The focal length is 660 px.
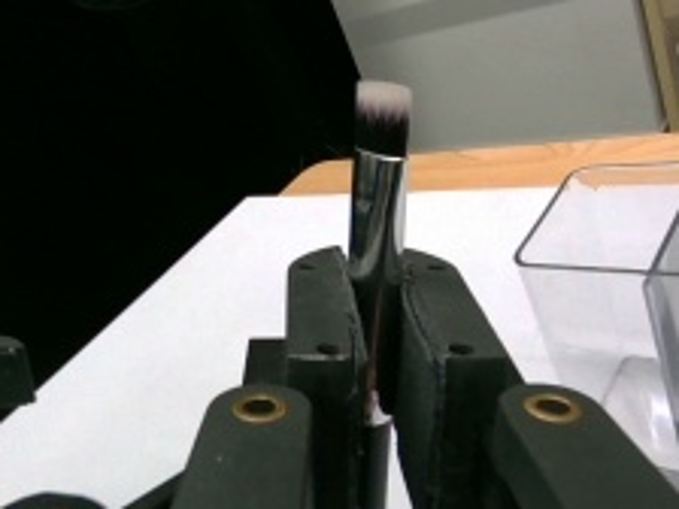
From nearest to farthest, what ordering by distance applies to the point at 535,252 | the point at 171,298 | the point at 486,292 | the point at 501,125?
the point at 535,252, the point at 486,292, the point at 171,298, the point at 501,125

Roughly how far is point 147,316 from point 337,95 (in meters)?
1.18

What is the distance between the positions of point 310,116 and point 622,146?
121.8cm

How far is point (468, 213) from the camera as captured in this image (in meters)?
0.47

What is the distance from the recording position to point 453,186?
545 mm

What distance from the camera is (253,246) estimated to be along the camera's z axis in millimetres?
563

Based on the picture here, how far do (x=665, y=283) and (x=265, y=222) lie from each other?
435mm

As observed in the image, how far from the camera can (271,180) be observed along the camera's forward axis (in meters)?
1.72

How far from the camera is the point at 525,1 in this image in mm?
1435

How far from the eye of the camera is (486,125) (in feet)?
5.51

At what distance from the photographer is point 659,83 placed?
1.40 m

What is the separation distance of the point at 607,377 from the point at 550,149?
32.9 centimetres

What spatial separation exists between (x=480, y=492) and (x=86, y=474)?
37.9 centimetres

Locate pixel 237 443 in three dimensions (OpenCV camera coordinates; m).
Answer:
(-0.010, 0.018, 0.061)

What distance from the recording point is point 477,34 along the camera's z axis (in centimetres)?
153.8

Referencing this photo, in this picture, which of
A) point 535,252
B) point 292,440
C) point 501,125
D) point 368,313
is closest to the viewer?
point 292,440

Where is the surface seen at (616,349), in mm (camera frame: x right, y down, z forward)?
(93, 32, 224)

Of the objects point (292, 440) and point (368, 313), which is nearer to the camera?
point (292, 440)

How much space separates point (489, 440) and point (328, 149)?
5.352ft

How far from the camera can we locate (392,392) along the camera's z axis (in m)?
0.10

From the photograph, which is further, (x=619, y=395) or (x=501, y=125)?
(x=501, y=125)

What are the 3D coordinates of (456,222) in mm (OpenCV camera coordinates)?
(80, -22, 462)

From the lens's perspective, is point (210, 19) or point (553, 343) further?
point (210, 19)
